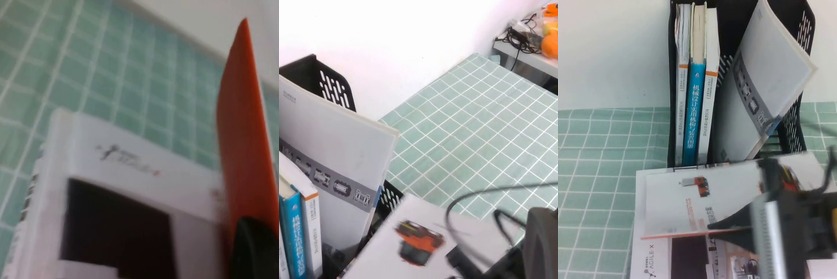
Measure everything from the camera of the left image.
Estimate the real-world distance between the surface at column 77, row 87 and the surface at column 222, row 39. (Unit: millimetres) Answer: They're about 499 millimetres apart.
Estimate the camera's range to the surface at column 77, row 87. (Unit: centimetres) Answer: The camera is 44.4 centimetres from the surface at column 77, row 87.
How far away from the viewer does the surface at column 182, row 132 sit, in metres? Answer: 0.522 metres from the camera.
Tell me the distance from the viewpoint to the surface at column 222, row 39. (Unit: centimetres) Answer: Close to 83.1 centimetres.
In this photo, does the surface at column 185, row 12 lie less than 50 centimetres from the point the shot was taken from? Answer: No.
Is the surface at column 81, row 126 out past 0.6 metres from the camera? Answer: No.
